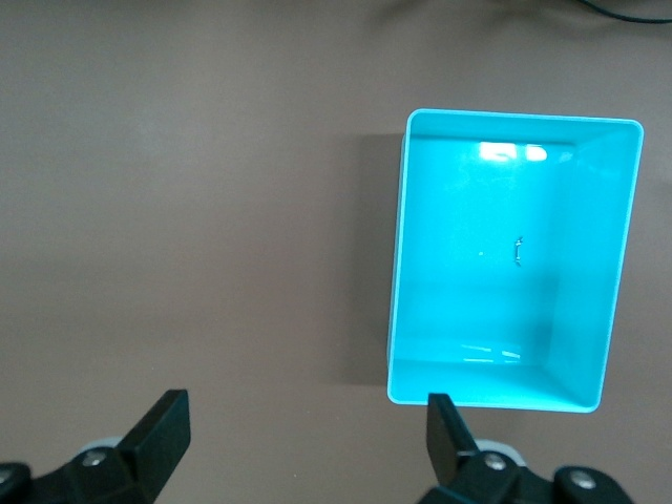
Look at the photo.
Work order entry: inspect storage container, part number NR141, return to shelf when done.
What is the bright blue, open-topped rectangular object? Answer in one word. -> Bin
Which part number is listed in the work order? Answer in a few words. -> NR141
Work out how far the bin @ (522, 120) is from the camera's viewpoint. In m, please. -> Approx. 0.414m.
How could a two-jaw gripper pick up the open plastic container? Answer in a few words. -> Pinch one wall at the rim
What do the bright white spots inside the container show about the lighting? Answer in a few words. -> Overhead light reflecting off glossy plastic
